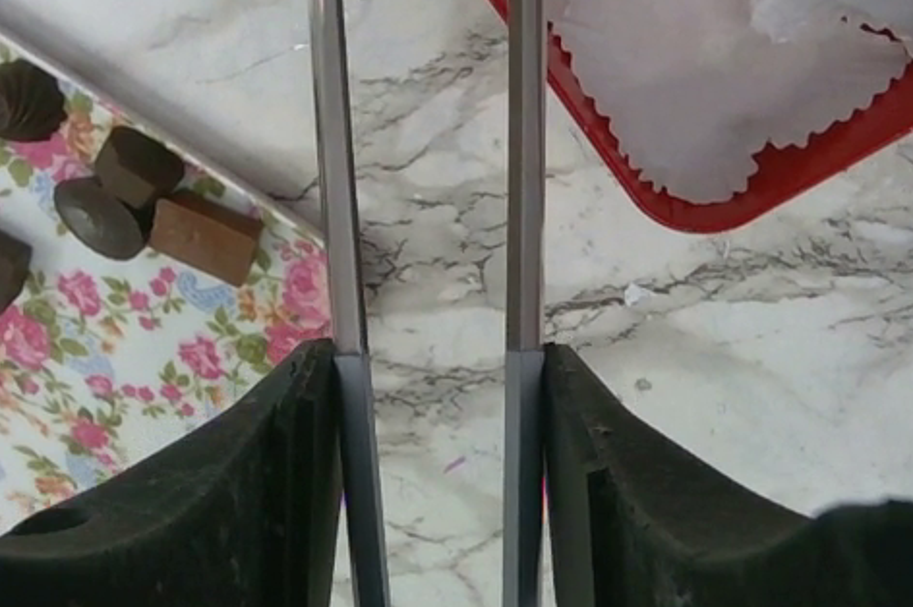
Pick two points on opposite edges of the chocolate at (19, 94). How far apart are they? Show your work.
Actual size ≈ 2.7 cm
Opposite edges: (19, 60), (19, 140)
Apparent size = 140 - 60 = 80 px
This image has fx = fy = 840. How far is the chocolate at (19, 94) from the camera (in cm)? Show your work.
Depth = focal length × actual size / apparent size = 840 × 2.7 / 80 = 28.4 cm
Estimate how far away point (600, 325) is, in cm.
29.4
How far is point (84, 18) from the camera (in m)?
0.279
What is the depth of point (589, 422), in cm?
10.1
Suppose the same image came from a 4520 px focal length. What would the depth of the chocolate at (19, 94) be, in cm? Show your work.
Depth = focal length × actual size / apparent size = 4520 × 2.7 / 80 = 152.6 cm
